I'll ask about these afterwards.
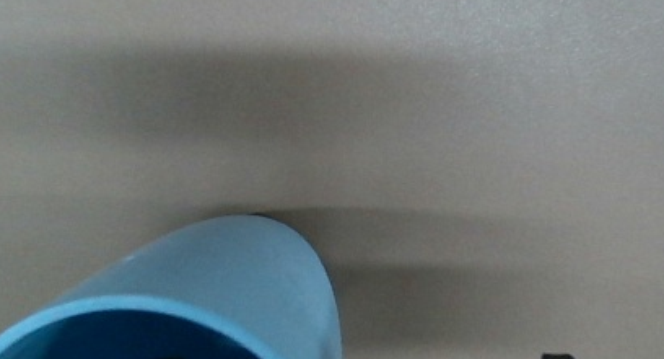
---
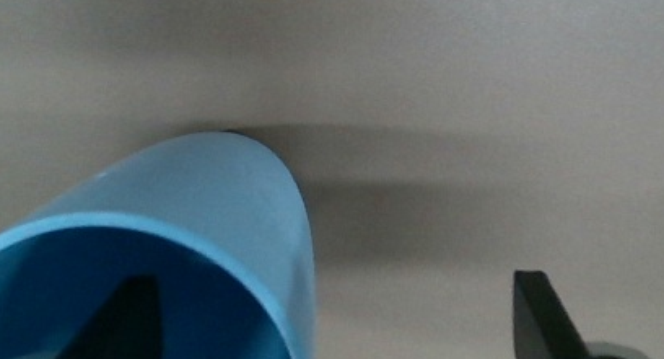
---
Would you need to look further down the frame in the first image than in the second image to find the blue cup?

yes

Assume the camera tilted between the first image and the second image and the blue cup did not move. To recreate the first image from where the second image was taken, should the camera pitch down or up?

up

